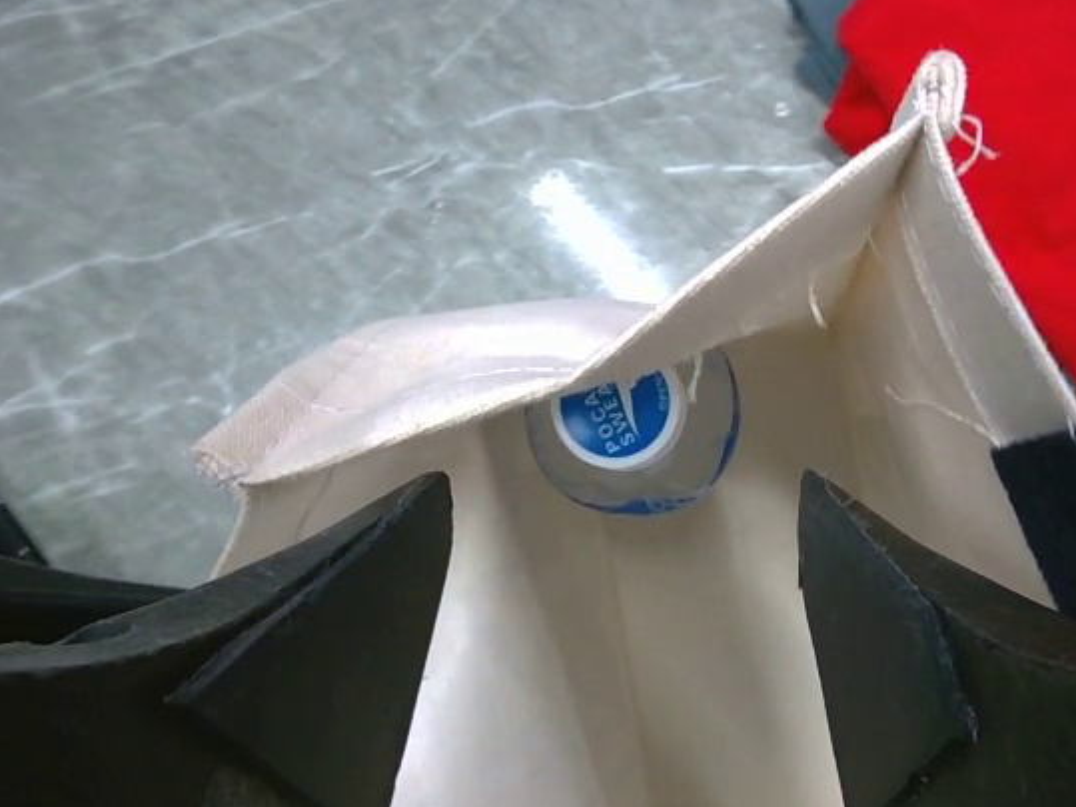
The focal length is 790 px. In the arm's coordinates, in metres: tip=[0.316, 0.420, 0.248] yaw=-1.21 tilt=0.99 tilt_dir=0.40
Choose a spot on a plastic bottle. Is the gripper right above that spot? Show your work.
Plastic bottle: at (639, 448)
Spot straight below the gripper: (646, 491)
Error right in the image ≈ 0.002 m
Error up in the image ≈ 0.010 m
Image right, in the arm's axes = (cos(yaw), sin(yaw)) = (cos(-1.21), sin(-1.21)) = (0.353, -0.936)
Image up, in the arm's axes = (-sin(yaw), cos(yaw)) = (0.936, 0.353)
Move = error right × image right + error up × image up = 0.002 × (0.353, -0.936) + 0.010 × (0.936, 0.353) = (0.010, 0.002) m
Target = tip + move = (0.316, 0.420) + (0.010, 0.002) = (0.326, 0.422) m
Length of the move = √(0.010² + 0.002²) = 0.010 m
Lined up (within 0.02 m)? 0.010 < 0.02, so yes
